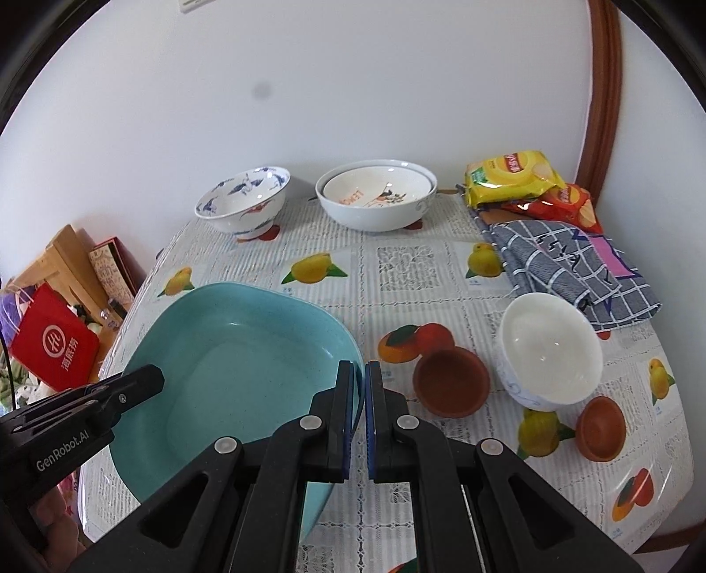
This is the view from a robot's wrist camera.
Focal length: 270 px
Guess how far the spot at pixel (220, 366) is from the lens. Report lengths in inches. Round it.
I'd estimate 6 inches.

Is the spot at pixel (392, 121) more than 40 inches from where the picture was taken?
no

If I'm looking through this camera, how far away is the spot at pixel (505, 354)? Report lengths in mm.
Around 201 millimeters.

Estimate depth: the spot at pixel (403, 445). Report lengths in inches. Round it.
Close to 3 inches.

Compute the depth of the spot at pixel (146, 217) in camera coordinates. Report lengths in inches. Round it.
21 inches from the camera.

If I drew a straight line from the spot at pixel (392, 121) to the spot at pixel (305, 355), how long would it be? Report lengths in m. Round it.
The distance is about 0.47 meters.

